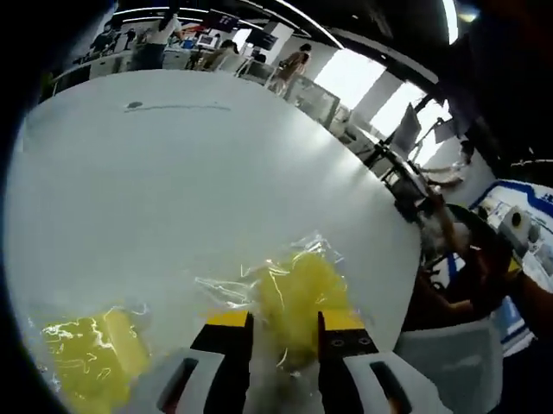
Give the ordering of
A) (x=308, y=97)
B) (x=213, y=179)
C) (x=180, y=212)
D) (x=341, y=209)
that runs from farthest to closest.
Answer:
(x=308, y=97)
(x=341, y=209)
(x=213, y=179)
(x=180, y=212)

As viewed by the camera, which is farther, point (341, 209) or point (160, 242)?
point (341, 209)

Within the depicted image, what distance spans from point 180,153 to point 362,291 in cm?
29.2

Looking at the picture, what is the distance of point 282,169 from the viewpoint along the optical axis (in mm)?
284

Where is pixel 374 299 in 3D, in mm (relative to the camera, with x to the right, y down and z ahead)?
(117, 101, 206)

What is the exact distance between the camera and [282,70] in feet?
7.335

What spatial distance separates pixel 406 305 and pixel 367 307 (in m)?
0.109

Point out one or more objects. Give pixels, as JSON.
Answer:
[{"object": "yellow silicone block", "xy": [304, 293]}]

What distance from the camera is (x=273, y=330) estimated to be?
0.129 meters

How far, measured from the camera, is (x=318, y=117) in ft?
3.757

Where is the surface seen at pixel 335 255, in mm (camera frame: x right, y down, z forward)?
(63, 41, 222)

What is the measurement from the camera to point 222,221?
172mm

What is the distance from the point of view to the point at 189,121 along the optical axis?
9.66 inches

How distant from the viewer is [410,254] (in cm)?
35.2

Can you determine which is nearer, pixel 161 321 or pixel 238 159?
pixel 161 321

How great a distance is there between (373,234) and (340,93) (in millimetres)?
4641

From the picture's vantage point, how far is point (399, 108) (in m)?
2.745

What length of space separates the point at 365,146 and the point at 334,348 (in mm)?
2016
